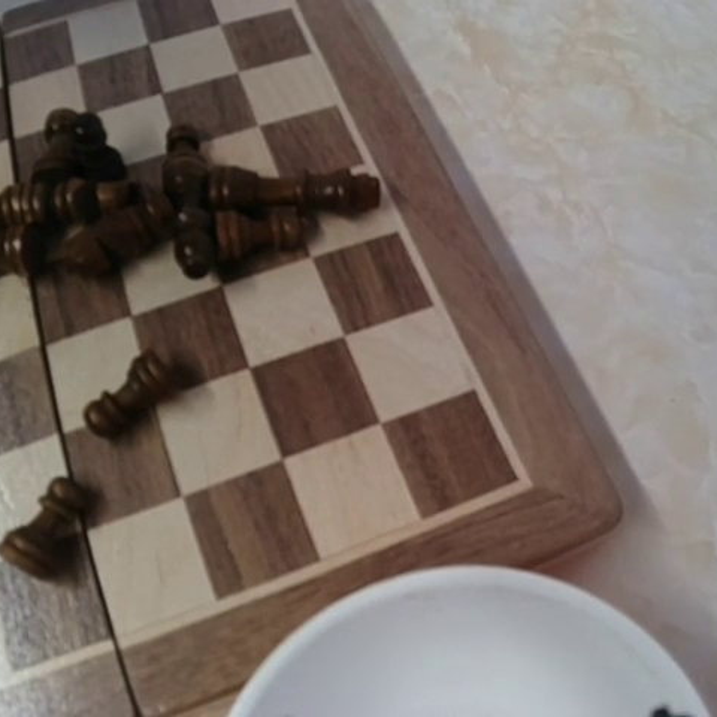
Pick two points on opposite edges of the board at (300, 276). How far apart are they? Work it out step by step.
Real span ~ 14.4 cm
Endpoints: (51, 382), (465, 207)
Apparent span = sqrt((465 - 51)**2 + (382 - 207)**2) = 449 px
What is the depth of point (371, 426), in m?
0.217
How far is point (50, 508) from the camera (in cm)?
18.7
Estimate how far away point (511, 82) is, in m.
0.320
